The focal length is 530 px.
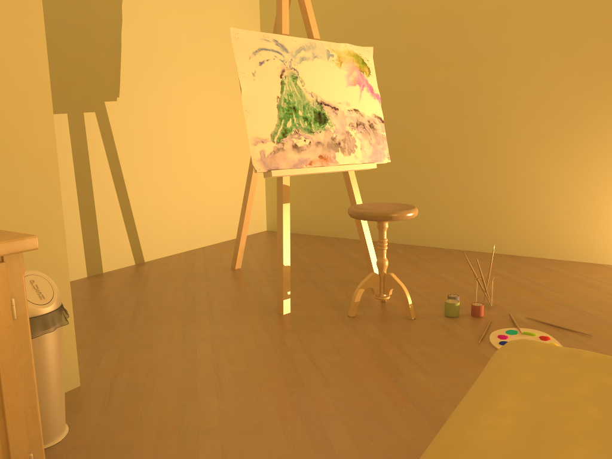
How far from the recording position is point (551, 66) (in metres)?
3.64

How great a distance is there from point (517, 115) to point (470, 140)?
0.38 metres

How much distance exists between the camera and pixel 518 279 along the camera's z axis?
331cm

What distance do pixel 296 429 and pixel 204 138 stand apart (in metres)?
3.17

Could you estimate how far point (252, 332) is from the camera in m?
2.50

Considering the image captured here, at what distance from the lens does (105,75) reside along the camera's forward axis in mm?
3566

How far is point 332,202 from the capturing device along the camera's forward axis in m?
4.75

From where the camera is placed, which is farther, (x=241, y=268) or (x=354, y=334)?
(x=241, y=268)

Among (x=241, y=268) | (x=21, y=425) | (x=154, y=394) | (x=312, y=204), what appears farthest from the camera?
(x=312, y=204)

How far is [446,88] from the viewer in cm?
405

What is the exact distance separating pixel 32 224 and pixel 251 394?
95cm

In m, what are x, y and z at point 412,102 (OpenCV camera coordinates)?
(0.85, -1.01, 4.21)

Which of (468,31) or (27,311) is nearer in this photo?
(27,311)

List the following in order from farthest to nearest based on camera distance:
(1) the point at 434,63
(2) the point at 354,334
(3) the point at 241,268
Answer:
(1) the point at 434,63 > (3) the point at 241,268 > (2) the point at 354,334

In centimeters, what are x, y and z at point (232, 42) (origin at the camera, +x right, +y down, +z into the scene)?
(-36, -92, 260)

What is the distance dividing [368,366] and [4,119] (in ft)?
5.12

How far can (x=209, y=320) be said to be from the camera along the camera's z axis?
2680 millimetres

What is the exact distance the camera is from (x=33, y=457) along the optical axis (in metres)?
1.12

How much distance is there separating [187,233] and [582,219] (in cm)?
295

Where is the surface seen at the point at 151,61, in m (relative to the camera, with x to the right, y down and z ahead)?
(-1.13, -1.23, 3.88)

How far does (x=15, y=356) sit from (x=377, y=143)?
251 centimetres

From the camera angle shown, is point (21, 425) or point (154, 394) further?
point (154, 394)

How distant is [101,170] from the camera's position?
11.8 feet
